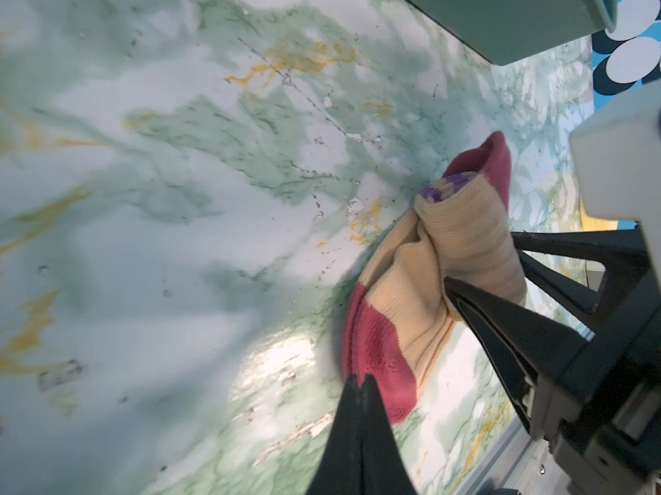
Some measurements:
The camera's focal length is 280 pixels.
[request] Report the depth value at point (417, 315).
A. 0.163 m B. 0.292 m
[reply] A
[request] From this vantage point, how far off is point (624, 455)?
A. 0.041 m B. 0.074 m C. 0.023 m D. 0.013 m
[reply] B
[request] Given point (463, 421) and point (399, 433), return the one closer to the camera.
A. point (399, 433) B. point (463, 421)
[reply] A
[request] Which is nearer to the camera, would you say: point (122, 24) or point (461, 87)?
A. point (461, 87) B. point (122, 24)
[reply] B
[request] I want to know how far point (65, 288) is from the camera.
A. 0.091 m B. 0.145 m
[reply] A
[request] Quick check: how far is point (65, 288) from point (399, 433)?
A. 0.062 m B. 0.176 m C. 0.105 m
[reply] B
[request] Based on this photo, what's the distance between point (461, 87) and point (463, 421)?
A. 0.160 m B. 0.250 m C. 0.103 m D. 0.389 m
[reply] B
[request] What distance separates point (624, 455) from point (122, 24)?
A. 0.043 m B. 0.422 m C. 0.197 m D. 0.092 m
[reply] C
